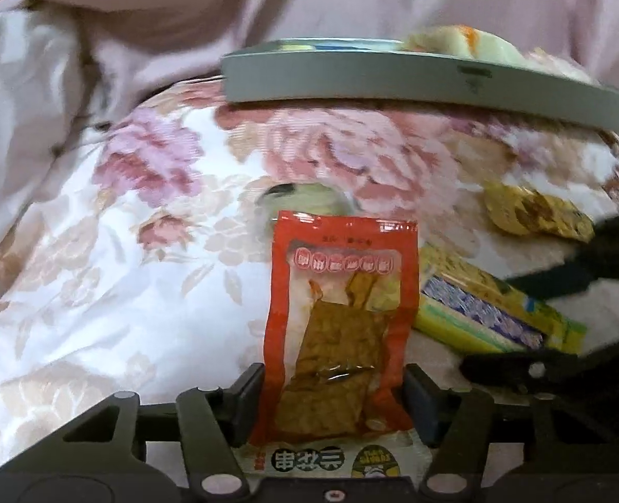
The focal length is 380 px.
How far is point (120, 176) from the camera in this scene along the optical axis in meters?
0.27

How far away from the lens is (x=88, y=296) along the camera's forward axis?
0.681ft

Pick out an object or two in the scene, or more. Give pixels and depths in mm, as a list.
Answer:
- pink-flowered quilted bedspread [125,236]: 243 mm
- shallow grey rectangular tray [434,81]: 242 mm

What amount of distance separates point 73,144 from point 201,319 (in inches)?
11.20

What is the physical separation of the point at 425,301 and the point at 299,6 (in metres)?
0.50

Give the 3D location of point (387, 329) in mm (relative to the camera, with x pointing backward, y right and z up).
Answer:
(-149, 31, -31)

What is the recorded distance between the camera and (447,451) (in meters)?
0.06

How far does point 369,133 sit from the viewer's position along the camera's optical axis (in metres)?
0.28

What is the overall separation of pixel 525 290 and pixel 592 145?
0.19 metres

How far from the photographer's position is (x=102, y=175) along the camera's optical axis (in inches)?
11.05

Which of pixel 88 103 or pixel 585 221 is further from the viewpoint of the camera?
pixel 88 103

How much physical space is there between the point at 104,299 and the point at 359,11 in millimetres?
516

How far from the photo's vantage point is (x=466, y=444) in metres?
0.07

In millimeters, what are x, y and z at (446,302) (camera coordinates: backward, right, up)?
(-179, 67, -25)

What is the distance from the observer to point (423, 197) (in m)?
0.27

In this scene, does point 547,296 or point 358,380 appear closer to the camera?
point 358,380

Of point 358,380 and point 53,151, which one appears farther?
point 53,151

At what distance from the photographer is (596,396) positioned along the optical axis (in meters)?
0.09
